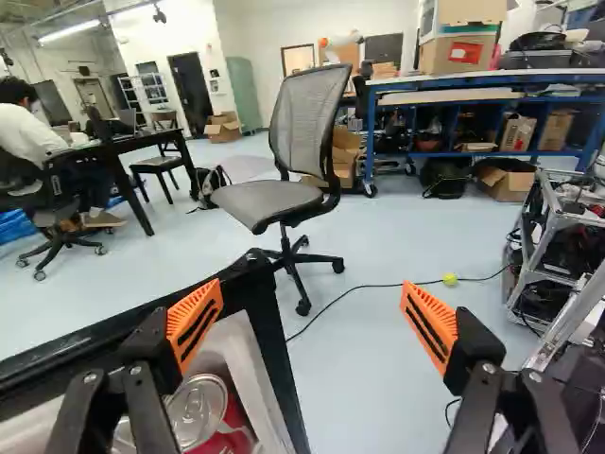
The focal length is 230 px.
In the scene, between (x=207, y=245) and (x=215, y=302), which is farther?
(x=207, y=245)

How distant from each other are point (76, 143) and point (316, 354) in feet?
7.234

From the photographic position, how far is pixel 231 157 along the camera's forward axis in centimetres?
447.2

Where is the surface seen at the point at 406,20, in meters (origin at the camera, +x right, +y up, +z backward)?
(2.345, 5.365, -5.495)

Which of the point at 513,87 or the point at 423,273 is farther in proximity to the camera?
the point at 513,87

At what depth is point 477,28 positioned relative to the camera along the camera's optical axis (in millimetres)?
1477

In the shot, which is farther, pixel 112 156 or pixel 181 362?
pixel 112 156

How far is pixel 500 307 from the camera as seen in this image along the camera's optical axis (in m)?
1.079

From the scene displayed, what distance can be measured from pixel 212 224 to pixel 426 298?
215.1cm

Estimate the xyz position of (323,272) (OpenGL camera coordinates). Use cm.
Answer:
(6.9, -22.7, -138.9)

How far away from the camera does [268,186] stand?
1.162 meters

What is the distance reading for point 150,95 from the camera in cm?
646.7

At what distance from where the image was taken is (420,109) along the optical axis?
7.521 ft

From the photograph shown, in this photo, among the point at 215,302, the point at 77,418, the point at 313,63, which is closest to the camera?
the point at 77,418

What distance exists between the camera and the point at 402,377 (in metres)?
0.856

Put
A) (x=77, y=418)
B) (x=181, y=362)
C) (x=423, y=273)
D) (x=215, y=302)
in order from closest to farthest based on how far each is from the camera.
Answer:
(x=77, y=418) < (x=181, y=362) < (x=215, y=302) < (x=423, y=273)

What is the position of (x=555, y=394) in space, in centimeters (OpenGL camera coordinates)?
(10.2, -6.7, -9.0)

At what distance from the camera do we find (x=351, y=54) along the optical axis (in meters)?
4.706

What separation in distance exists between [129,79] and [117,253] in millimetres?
7472

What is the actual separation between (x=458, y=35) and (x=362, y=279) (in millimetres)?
1784

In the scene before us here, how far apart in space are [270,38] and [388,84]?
6302mm

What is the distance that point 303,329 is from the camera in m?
1.063

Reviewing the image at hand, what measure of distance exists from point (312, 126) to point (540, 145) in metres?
2.085
